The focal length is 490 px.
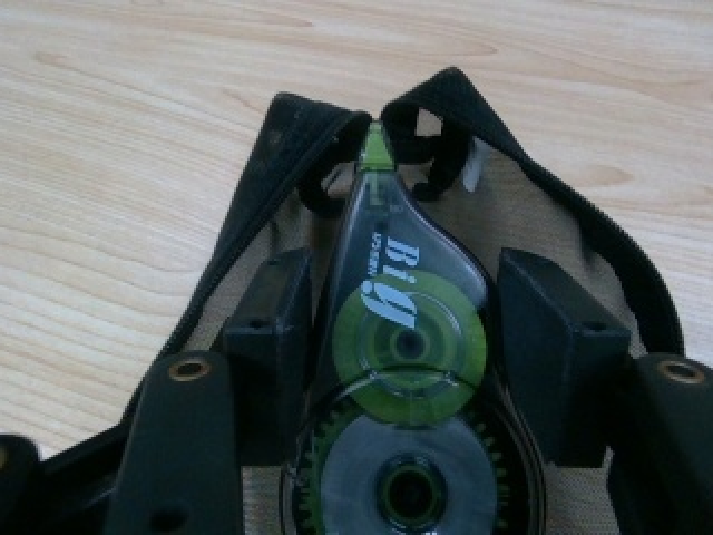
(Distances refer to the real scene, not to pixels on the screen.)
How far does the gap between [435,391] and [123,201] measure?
0.605 ft

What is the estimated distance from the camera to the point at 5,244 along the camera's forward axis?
0.208m

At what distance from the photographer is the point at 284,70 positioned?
245mm

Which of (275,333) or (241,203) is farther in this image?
(241,203)

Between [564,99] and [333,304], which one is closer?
[333,304]

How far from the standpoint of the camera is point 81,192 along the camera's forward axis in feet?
0.714

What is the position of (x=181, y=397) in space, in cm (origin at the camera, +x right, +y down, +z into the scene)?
(-2.3, 1.7, 6.4)

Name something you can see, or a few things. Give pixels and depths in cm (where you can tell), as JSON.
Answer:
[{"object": "open black zip pouch", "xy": [573, 224]}, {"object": "correction tape dispenser", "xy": [402, 377], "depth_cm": 8.0}]

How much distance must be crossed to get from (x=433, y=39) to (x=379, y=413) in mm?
223

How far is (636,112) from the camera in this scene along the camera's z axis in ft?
0.714

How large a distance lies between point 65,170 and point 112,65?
7.0cm

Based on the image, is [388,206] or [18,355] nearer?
[388,206]

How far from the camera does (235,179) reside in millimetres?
215

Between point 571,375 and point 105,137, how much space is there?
23.5cm

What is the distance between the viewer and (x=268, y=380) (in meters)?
0.075

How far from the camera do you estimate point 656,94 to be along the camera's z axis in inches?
8.73

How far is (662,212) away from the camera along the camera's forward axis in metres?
0.193

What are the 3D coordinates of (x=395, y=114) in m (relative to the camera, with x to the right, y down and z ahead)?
(0.013, -0.051, 0.162)
